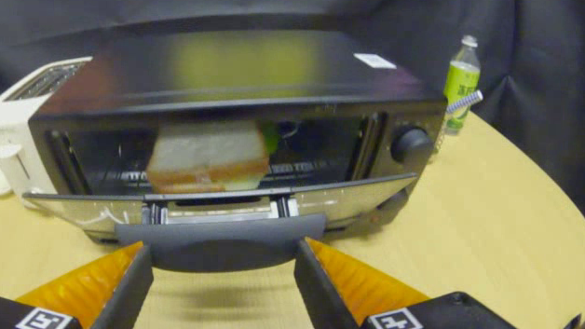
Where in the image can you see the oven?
[228,138]

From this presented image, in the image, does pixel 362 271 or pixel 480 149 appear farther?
pixel 480 149

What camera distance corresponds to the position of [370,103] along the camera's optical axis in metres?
0.201

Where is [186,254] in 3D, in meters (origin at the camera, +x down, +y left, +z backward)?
(0.055, 0.052, -0.145)

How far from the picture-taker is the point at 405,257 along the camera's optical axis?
0.942 ft

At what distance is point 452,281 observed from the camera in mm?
257

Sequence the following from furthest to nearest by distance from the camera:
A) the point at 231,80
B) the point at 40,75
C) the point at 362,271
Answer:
the point at 40,75 → the point at 231,80 → the point at 362,271

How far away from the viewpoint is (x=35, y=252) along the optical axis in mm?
227

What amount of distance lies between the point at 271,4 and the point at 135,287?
0.638 m

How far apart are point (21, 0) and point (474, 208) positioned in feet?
3.046

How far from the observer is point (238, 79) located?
20.8cm

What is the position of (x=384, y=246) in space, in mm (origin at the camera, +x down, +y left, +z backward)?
(98, -99, -301)

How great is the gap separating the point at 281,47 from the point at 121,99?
0.172m

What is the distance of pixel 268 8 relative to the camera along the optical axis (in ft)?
1.855

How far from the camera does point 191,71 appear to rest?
8.58 inches

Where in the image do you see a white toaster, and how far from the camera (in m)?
[18, 133], 0.199 m

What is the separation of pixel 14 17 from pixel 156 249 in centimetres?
69.2

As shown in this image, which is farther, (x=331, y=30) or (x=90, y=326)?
(x=331, y=30)

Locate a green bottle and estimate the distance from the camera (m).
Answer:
(461,85), 0.459 m

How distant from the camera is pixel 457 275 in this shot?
26.4 cm
